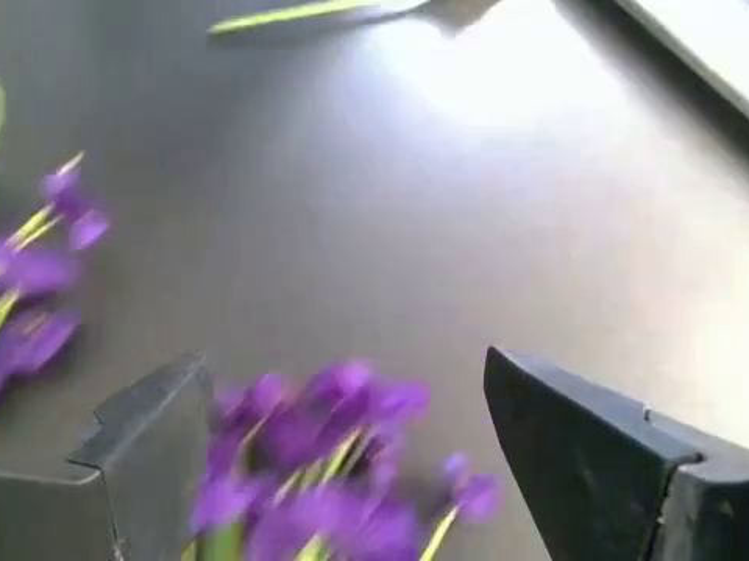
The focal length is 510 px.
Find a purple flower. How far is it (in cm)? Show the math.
Pixel: (41, 271)
Edge pixels: (16, 289), (27, 249)
Apparent size = √((27 - 16)² + (289 - 249)²) = 41 px
True size ≈ 1.6 cm
Distance = focal length · true size / apparent size = 510 · 1.6 / 41 = 19.9 cm
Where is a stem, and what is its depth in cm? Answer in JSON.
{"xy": [453, 513], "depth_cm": 20.4}
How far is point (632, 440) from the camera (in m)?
0.066
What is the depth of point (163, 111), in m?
0.293
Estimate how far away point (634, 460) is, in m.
0.065
